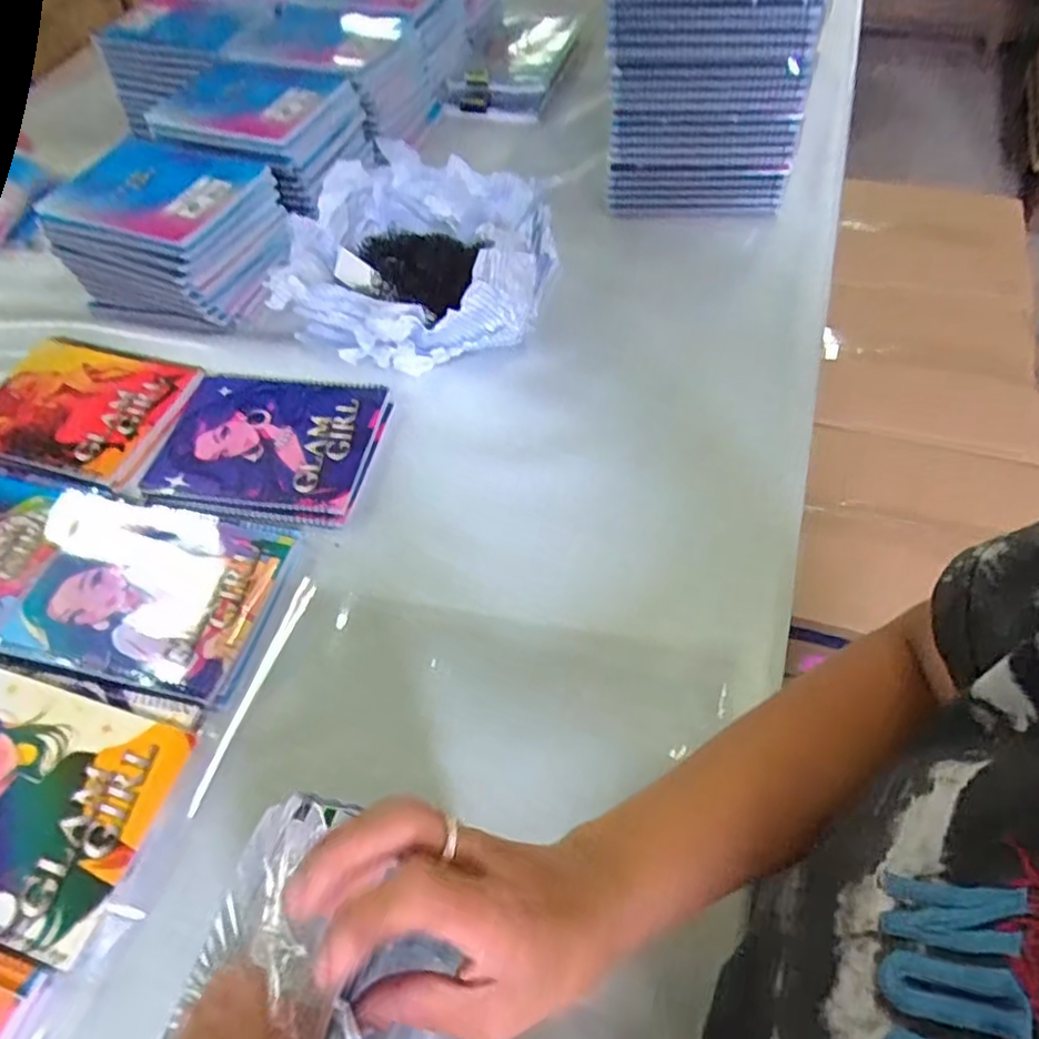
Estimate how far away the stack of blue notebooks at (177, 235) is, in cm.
76.3
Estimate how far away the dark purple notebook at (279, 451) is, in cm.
64.7
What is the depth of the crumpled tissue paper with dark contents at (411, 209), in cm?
72.2
